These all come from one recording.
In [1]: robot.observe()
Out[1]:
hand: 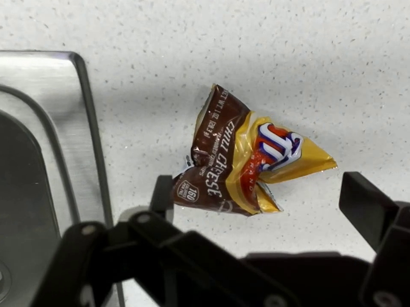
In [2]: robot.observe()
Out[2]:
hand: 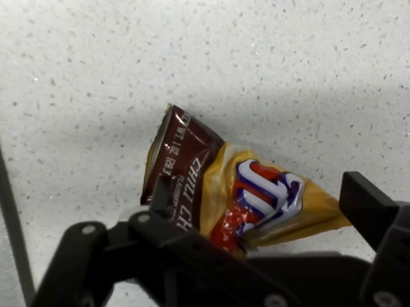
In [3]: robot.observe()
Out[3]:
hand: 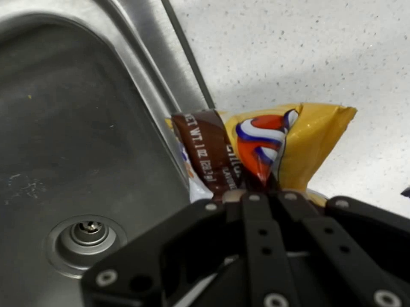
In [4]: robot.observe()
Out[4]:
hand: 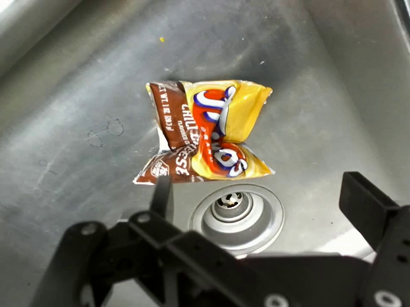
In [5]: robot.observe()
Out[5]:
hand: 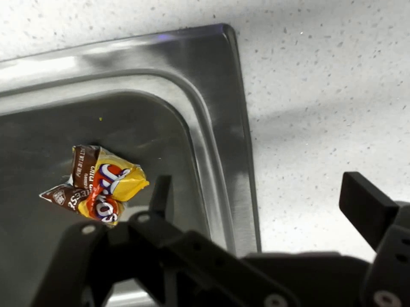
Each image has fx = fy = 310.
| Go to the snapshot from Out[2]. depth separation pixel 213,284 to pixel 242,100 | 122 millimeters |
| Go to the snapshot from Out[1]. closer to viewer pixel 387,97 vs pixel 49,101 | Pixel 49,101 |
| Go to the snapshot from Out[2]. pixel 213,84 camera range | 193 millimeters |
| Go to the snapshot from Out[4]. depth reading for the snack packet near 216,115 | 242 millimeters |
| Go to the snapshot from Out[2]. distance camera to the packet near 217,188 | 167 millimeters |
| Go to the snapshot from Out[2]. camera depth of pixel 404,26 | 209 millimeters |
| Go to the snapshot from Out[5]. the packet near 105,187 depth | 276 millimeters |
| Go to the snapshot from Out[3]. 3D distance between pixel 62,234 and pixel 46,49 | 268 millimeters |
